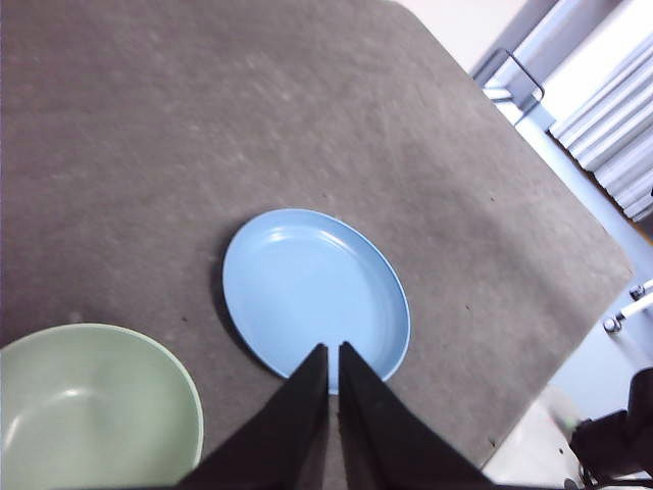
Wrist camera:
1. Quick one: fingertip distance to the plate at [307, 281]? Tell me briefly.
My estimate: 34.9 centimeters.
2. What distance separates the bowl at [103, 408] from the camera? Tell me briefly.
Maybe 31.9 centimeters.
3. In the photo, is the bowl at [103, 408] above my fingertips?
No.
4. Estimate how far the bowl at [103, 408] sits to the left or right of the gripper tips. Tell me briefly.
Around 15.9 centimeters to the left.
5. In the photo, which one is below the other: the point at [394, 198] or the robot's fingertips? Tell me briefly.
The robot's fingertips appear below the point at [394, 198] in the photo.
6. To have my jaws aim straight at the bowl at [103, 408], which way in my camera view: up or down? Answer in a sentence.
Go down to aim at the bowl at [103, 408].
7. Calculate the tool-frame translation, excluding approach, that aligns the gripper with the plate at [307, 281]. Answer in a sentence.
Shift 2.8 centimeters to the left and 12.8 centimeters down.
